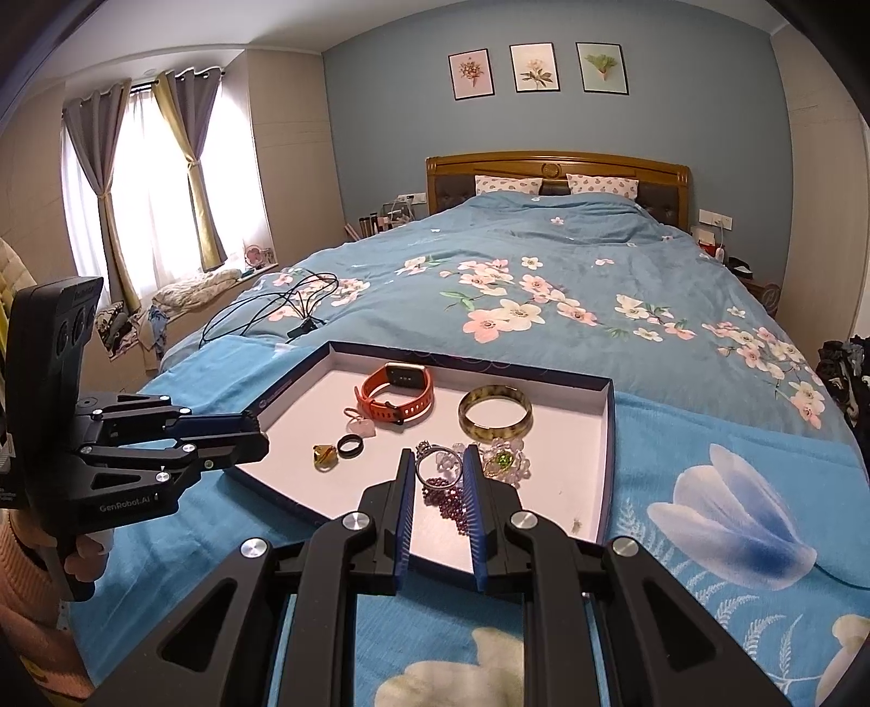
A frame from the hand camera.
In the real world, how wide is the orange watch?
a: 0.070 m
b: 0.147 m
a: 0.070 m
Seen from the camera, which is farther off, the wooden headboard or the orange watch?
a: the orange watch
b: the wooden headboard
b: the wooden headboard
